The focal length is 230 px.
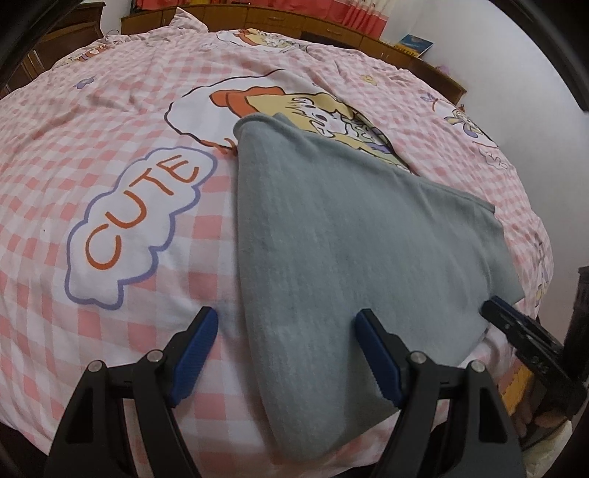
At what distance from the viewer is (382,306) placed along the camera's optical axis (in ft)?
0.38

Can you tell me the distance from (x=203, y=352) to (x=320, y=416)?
6.1 cm

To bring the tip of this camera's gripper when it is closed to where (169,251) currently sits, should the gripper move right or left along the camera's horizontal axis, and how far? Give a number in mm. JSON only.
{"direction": "left", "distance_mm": 62}

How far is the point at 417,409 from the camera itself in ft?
0.15

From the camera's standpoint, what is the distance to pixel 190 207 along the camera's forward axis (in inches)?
4.97

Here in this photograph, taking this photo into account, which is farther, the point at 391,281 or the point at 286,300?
the point at 391,281

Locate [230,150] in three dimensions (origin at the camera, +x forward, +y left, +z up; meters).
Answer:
(0.163, 0.043, 0.080)

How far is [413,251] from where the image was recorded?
0.14 meters

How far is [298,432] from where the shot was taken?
7.7 centimetres

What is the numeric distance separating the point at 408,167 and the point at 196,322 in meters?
0.31

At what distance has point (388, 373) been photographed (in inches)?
2.85

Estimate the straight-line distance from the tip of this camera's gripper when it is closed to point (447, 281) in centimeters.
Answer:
13.0

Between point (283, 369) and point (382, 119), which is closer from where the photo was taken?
point (283, 369)

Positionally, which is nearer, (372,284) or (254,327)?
(254,327)

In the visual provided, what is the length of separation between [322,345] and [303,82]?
37.0 cm

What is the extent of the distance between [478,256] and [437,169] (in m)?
0.17

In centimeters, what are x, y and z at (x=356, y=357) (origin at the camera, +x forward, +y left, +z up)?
(9.8, -3.5, -5.2)

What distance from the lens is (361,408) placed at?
0.281ft

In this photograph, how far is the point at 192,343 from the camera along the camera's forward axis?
82 millimetres

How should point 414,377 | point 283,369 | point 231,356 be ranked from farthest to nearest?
point 231,356 > point 283,369 > point 414,377

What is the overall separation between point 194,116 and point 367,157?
178 mm

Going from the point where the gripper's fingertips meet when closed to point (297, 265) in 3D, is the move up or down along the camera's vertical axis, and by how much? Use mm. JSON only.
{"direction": "up", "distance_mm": 28}

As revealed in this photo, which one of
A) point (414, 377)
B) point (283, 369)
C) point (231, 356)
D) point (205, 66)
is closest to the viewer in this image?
point (414, 377)

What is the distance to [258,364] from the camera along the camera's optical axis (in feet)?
0.29

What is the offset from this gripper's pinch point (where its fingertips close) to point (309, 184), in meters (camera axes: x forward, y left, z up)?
(0.000, -0.015, 0.075)

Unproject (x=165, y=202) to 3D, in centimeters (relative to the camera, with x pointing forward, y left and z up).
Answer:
(12.3, 7.3, 3.0)

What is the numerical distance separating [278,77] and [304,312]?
0.38 meters
